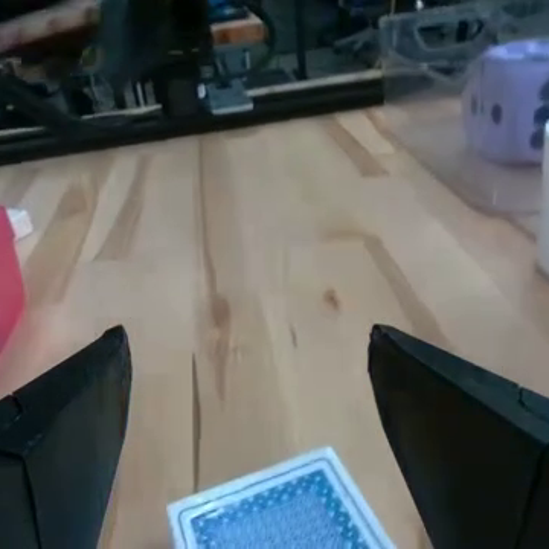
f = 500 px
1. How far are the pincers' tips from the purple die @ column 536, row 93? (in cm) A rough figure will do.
~37 centimeters
